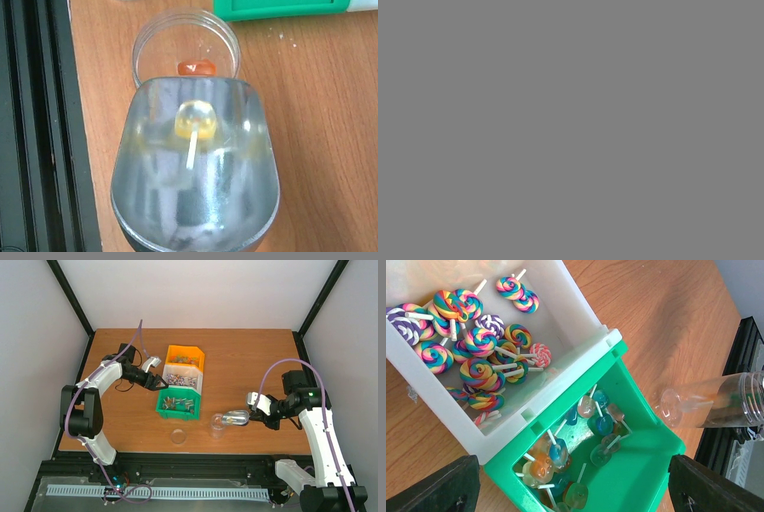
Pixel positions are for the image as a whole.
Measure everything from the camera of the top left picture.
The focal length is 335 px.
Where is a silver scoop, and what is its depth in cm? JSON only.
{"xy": [194, 181], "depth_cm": 12.8}
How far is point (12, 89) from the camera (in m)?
0.307
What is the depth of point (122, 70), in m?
0.310
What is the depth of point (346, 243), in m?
0.286
